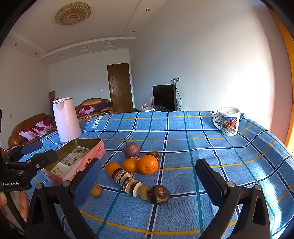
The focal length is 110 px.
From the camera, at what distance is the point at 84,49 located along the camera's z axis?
112.30 inches

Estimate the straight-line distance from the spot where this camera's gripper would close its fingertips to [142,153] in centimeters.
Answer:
21.3

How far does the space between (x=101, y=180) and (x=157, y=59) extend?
2.514 metres

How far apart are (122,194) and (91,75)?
458.3cm

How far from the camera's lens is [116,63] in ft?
12.871

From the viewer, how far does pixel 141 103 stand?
380.4 cm

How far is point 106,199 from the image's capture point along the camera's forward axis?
179 mm

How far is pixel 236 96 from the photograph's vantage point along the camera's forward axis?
0.854 metres

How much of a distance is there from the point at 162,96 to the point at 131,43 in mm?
3044

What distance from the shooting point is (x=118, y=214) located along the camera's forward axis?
14.7 centimetres

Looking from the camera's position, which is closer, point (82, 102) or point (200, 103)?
point (200, 103)

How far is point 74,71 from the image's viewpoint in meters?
3.299

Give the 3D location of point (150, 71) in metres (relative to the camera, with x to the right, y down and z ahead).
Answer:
(0.054, -1.398, 2.598)

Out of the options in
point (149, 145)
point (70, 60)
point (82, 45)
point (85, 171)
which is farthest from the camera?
point (70, 60)

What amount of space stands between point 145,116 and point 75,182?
0.496m

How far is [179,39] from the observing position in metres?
1.340

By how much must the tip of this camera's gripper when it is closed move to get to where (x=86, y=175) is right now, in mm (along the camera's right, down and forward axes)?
(-51, 2, -54)

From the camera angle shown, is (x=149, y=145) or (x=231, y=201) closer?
(x=231, y=201)

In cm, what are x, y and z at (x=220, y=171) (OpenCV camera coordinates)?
(17.1, 10.7, 21.3)

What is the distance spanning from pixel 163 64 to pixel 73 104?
78.28 inches

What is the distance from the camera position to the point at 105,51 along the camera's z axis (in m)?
3.533

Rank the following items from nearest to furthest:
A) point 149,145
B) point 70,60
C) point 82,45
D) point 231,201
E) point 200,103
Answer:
point 231,201, point 149,145, point 200,103, point 82,45, point 70,60

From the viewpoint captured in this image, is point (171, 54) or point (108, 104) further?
point (108, 104)

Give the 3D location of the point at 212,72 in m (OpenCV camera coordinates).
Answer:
(0.750, -0.630, 1.053)

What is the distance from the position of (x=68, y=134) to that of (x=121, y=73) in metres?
4.352

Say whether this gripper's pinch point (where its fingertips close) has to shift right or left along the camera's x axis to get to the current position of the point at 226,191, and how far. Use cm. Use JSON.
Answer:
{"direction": "right", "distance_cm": 5.2}

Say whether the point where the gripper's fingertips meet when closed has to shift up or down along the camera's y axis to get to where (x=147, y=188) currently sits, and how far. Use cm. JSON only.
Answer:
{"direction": "down", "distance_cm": 7.5}
